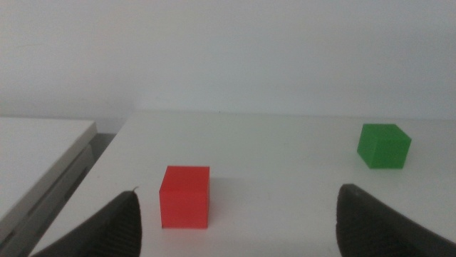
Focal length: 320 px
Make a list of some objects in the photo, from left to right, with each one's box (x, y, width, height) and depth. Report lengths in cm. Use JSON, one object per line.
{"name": "red cube", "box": [160, 166, 49, 62], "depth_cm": 33.6}
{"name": "green cube", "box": [357, 124, 54, 44], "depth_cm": 46.4}

